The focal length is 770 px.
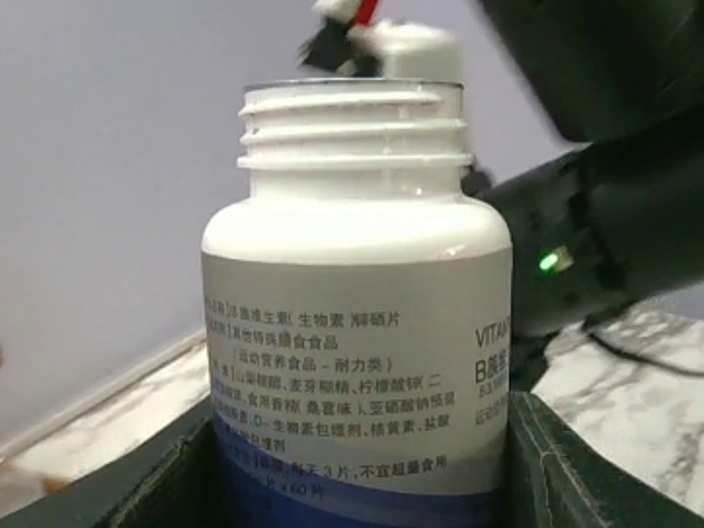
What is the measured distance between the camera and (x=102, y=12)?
73.2cm

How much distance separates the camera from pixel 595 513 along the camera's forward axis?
0.08 m

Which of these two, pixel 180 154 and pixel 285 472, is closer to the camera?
pixel 285 472

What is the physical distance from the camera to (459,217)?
10.9 centimetres

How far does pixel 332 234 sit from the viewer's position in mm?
103

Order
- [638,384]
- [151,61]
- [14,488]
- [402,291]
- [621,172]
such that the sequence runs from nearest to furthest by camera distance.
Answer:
[402,291] < [621,172] < [14,488] < [638,384] < [151,61]

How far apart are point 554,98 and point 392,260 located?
124mm

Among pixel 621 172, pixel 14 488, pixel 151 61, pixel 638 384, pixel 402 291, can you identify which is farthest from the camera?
pixel 151 61

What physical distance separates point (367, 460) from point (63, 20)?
0.69 meters

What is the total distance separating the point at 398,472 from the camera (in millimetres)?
107

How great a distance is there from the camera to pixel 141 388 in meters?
0.77

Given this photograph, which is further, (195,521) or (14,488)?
(14,488)

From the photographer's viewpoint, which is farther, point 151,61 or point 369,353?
point 151,61

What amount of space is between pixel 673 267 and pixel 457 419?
5.70 inches

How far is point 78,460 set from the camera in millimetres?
673

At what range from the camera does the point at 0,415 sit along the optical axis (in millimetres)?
721

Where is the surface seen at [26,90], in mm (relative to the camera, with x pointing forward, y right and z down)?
(691, -281, -149)

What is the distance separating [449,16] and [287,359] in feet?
2.57

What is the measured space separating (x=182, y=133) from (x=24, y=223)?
19.0 centimetres

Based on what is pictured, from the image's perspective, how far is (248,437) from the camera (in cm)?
11.2

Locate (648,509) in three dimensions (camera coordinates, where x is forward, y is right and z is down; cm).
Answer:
(8.4, 3.4, 2.8)

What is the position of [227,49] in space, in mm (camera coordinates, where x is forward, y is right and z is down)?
(843, -132, -228)

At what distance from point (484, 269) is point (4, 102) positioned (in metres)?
0.66
